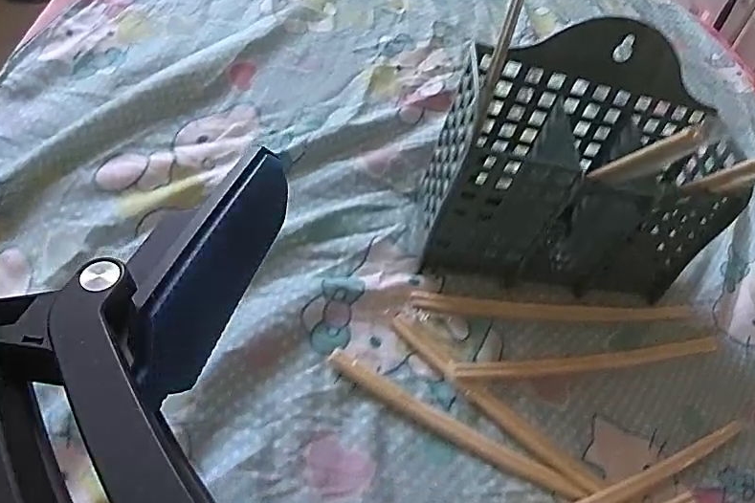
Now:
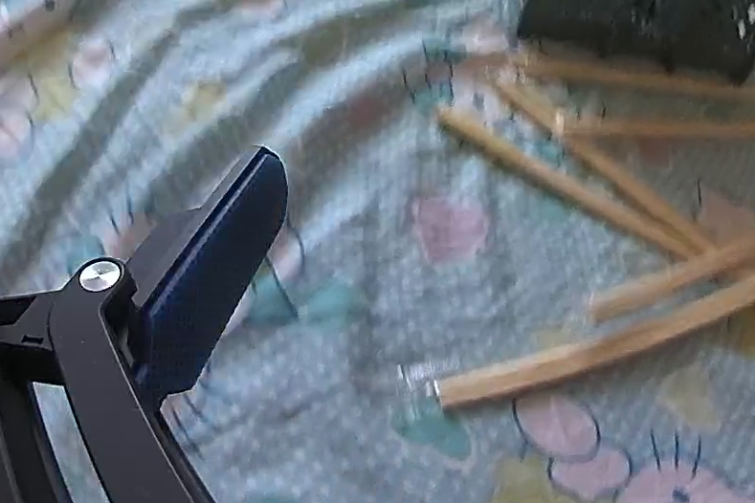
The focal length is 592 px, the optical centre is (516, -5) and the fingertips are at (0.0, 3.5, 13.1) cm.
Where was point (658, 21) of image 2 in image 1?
[567, 254]
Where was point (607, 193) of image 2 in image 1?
[495, 436]
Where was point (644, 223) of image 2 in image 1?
[531, 465]
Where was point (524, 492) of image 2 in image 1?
out of view
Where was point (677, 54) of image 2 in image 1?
[587, 282]
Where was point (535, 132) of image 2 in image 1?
[429, 374]
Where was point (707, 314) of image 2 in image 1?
out of view
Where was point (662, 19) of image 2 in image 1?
[571, 253]
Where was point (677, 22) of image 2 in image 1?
[586, 256]
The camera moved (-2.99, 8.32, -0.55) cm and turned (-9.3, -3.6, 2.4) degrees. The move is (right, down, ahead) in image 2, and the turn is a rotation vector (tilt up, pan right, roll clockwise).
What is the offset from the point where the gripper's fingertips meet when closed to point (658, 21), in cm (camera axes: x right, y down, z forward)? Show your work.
Same point in image 1: (567, 254)
Lens distortion: too large to triangulate
Depth by eye: about 35.4 cm
Right of the camera: about 8.7 cm
Down from the camera: about 1.6 cm
From the fingertips = (right, down, depth) - fingertips = (8.7, 1.6, 35.4) - (0.0, 3.5, 13.1) = (8.7, -1.9, 22.3) cm
Between the fingers? no
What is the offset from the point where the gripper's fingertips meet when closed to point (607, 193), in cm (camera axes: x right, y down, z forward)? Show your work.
Same point in image 1: (495, 436)
Lens distortion: too large to triangulate
Depth by eye: about 27.3 cm
Right of the camera: about 4.4 cm
Down from the camera: about 9.6 cm
From the fingertips = (right, down, depth) - fingertips = (4.4, 9.6, 27.3) - (0.0, 3.5, 13.1) = (4.4, 6.1, 14.2) cm
Between the fingers? no
